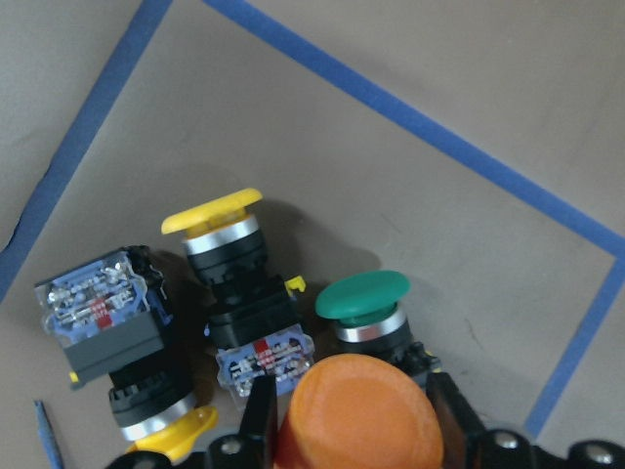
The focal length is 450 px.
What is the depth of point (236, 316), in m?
0.165
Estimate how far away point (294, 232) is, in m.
0.196
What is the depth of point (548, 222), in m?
0.210
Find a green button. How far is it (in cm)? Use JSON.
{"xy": [363, 298], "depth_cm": 16.9}
